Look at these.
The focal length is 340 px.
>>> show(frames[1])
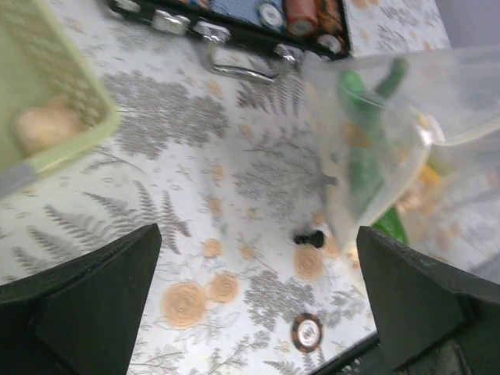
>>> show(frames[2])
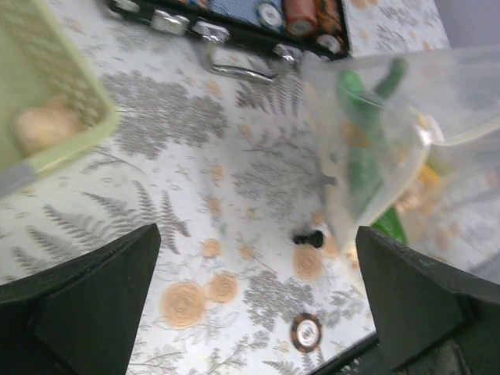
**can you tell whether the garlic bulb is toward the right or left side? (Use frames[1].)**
Left.

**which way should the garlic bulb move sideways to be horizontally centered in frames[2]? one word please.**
Right.

